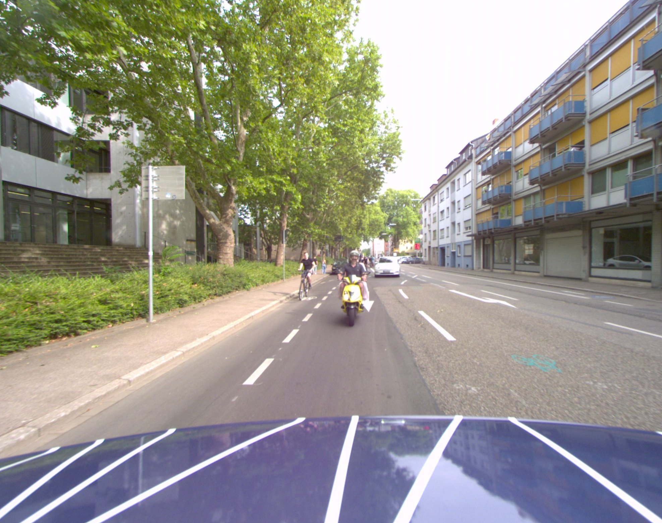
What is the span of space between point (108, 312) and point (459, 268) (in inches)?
1401

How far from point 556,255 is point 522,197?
227 inches

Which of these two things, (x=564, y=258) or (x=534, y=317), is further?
(x=564, y=258)

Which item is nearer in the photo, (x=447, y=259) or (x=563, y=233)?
(x=563, y=233)

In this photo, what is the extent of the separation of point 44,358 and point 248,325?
3739mm

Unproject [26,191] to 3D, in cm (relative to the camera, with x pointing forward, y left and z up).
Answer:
(2080, 1879, 436)

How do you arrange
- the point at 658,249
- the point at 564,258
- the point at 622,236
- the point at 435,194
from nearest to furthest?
1. the point at 658,249
2. the point at 564,258
3. the point at 622,236
4. the point at 435,194

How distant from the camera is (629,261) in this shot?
19.0 m

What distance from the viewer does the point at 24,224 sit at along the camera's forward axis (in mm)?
21647

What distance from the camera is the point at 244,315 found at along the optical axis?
903 cm

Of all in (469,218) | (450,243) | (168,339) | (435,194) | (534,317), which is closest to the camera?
(168,339)

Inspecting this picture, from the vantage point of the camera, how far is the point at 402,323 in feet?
24.5

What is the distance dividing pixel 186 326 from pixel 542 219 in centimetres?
1982

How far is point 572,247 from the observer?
668 inches

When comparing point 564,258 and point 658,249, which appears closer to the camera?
point 658,249

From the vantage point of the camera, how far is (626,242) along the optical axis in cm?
1899

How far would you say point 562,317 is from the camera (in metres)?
7.53

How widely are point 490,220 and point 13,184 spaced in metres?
33.4

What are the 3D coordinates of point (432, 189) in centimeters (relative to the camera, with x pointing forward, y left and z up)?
(5629, -1955, 1355)

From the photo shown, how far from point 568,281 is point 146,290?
20.2m

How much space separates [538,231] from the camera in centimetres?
2048

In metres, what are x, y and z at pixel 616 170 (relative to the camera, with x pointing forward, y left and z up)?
(14.20, -14.41, 4.57)

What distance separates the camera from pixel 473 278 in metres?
22.6
